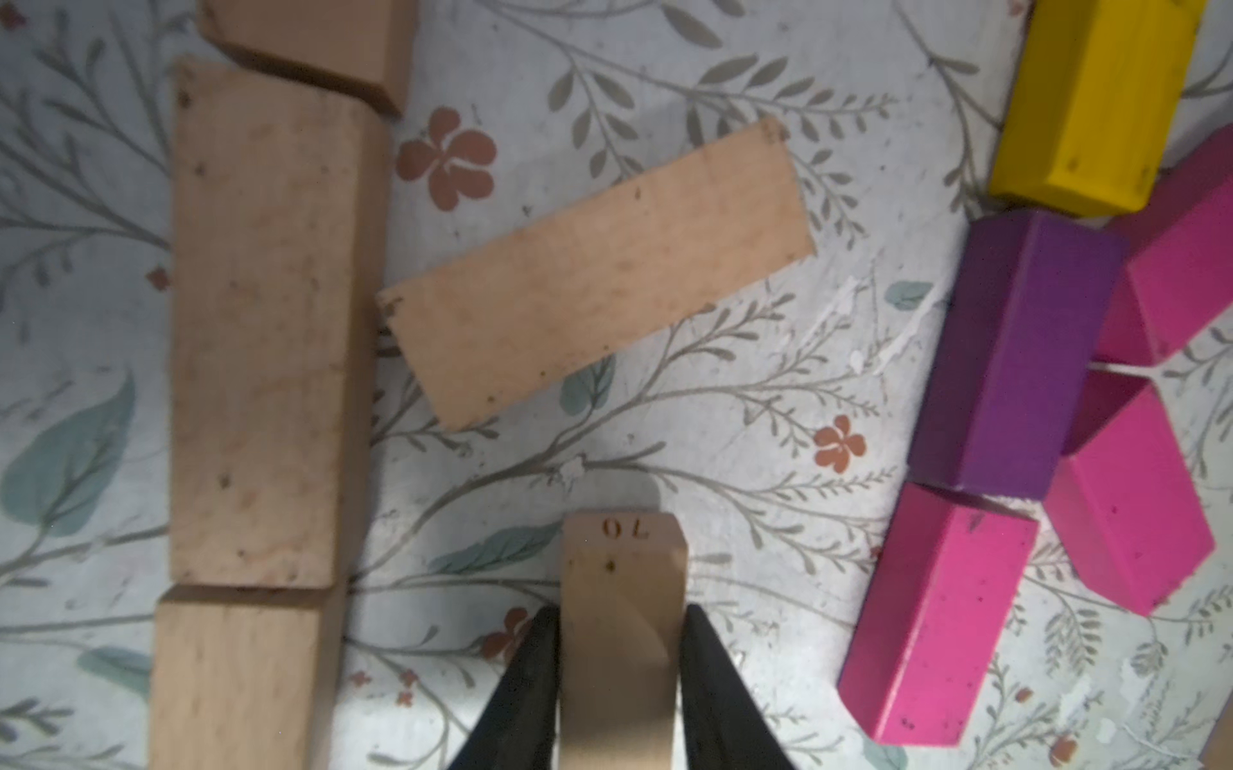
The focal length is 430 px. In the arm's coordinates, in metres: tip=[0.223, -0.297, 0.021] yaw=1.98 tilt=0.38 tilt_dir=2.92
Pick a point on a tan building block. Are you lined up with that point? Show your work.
Tan building block: at (617, 573)
Where the gripper would land: (616, 627)
Error right in the picture ≈ -0.002 m
Error up in the picture ≈ 0.020 m
Picture right, in the arm's axes = (cos(yaw), sin(yaw)) = (cos(1.98), sin(1.98)) = (-0.398, 0.917)
Picture up, in the arm's axes = (-sin(yaw), cos(yaw)) = (-0.917, -0.398)
Move = error right × picture right + error up × picture up = -0.002 × (-0.398, 0.917) + 0.020 × (-0.917, -0.398) = (-0.018, -0.010) m
New position = tip + move = (0.223, -0.297) + (-0.018, -0.010) = (0.205, -0.307) m
Distance to move = √((-0.018)² + (-0.010)²) = 0.021 m
Lined up (within 0.02 m)? 0.021 ≥ 0.02, so no
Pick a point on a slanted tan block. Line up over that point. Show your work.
Slanted tan block: at (593, 273)
Where the gripper would land: (616, 627)
Error right in the picture ≈ -0.006 m
Error up in the picture ≈ 0.070 m
Picture right, in the arm's axes = (cos(yaw), sin(yaw)) = (cos(1.98), sin(1.98)) = (-0.398, 0.917)
Picture up, in the arm's axes = (-sin(yaw), cos(yaw)) = (-0.917, -0.398)
Move = error right × picture right + error up × picture up = -0.006 × (-0.398, 0.917) + 0.070 × (-0.917, -0.398) = (-0.062, -0.033) m
New position = tip + move = (0.223, -0.297) + (-0.062, -0.033) = (0.161, -0.330) m
Distance to move = √((-0.062)² + (-0.033)²) = 0.070 m
Lined up to begin with (within 0.02 m)? 0.070 ≥ 0.02, so no
